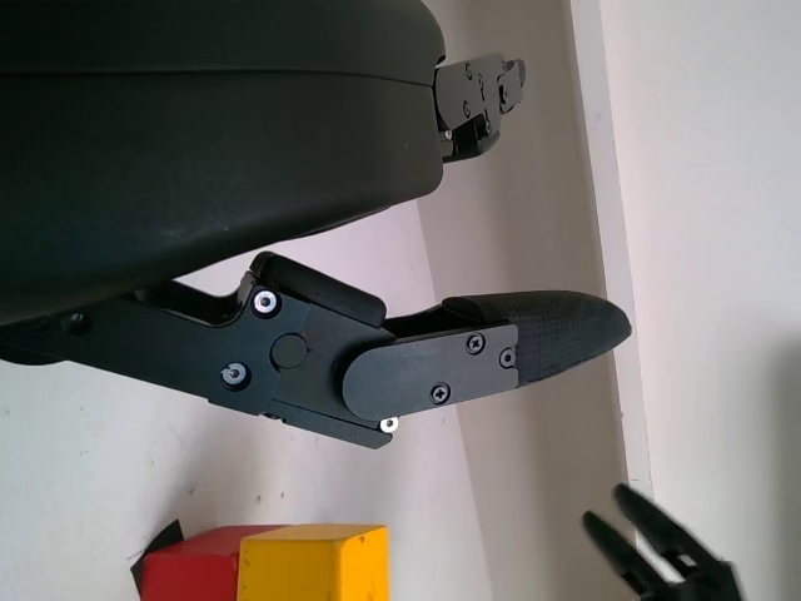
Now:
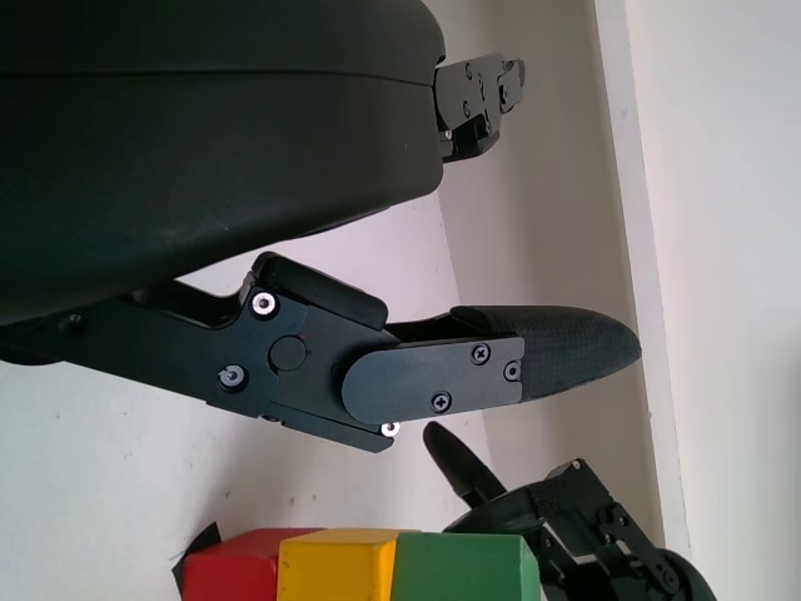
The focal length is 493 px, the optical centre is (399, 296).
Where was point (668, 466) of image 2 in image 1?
[639, 465]
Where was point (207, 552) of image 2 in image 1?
[167, 551]
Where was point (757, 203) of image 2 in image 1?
[726, 208]
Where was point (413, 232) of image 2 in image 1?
[389, 231]
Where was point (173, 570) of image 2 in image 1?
[131, 569]
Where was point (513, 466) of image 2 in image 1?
[488, 465]
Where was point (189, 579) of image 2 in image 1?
[148, 578]
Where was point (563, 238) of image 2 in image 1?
[539, 239]
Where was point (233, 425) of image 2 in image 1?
[198, 422]
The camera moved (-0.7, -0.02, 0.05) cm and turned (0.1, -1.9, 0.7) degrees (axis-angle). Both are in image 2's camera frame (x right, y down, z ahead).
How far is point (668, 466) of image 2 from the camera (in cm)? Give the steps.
Match in image 1: (639, 465)
Lens distortion: small
Corrected for the turn = (639, 465) rotated by (-0.1, 1.9, -0.7) degrees = (662, 466)
Shift in x = 662 - 668 = -6 px, too small to triangulate
Depth: about 52.3 cm
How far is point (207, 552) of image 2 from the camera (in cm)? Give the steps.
Match in image 1: (167, 551)
Lens distortion: small
Corrected for the turn = (167, 551) rotated by (-0.1, 1.9, -0.7) degrees = (190, 551)
Shift in x = 190 - 207 = -17 px
Pixels from centre = 190 - 399 = -209 px
Depth = (focal length * move right - pixels from centre * move ahead) / shift = (493 * (-0.7) - (-209) * 0.05) / (-17) = (-345.1 - (-10.45)) / (-17) = -334.65 / (-17) = 19.7 cm
